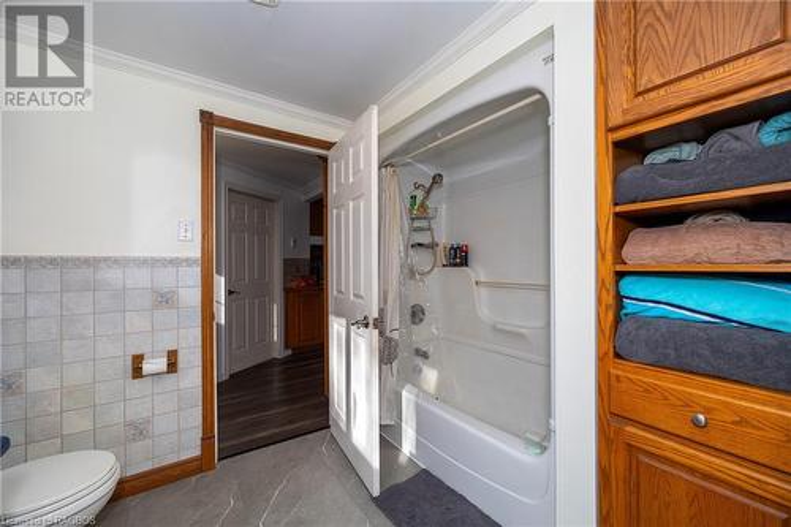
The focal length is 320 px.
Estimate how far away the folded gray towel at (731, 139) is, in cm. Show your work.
Opposite edges: (699, 155), (762, 122)
Real span ~ 18.0 cm
Span in the image = sqrt((762 - 699)**2 + (155 - 122)**2) = 71 px
Depth = focal length * real span / span in the image = 320 * 18.0 / 71 = 81.1 cm
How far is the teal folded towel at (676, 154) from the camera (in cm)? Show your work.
Opposite edges: (644, 157), (701, 151)
Real span ~ 16.6 cm
Span in the image = sqrt((701 - 644)**2 + (157 - 151)**2) = 57 px
Depth = focal length * real span / span in the image = 320 * 16.6 / 57 = 93.2 cm
